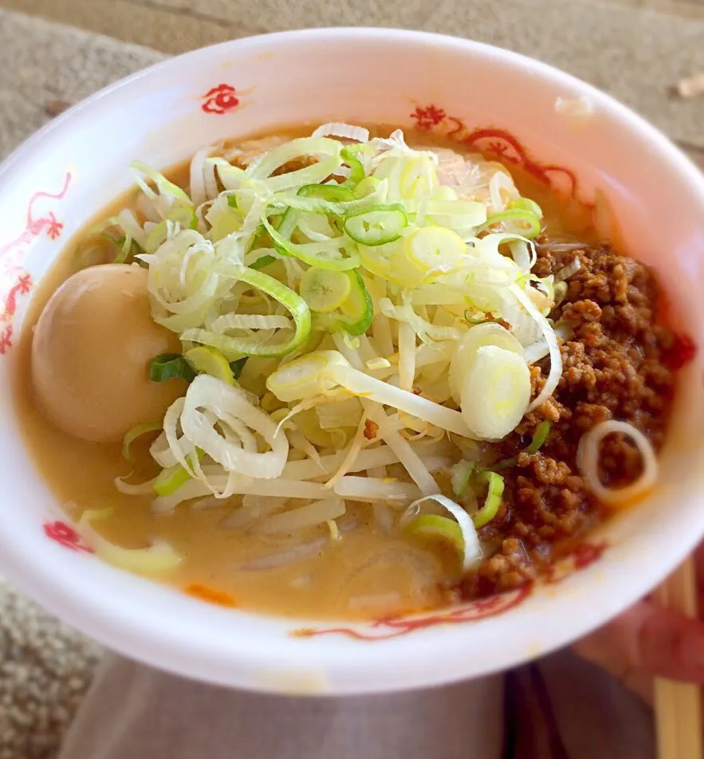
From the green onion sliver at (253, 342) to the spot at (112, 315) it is 0.037 meters.
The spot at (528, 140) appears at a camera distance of 0.339 meters.
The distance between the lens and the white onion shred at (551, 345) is 0.287 meters.
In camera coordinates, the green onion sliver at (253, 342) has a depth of 0.286 meters.
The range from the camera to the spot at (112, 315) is 0.287 meters.
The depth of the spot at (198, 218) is 0.315 meters.
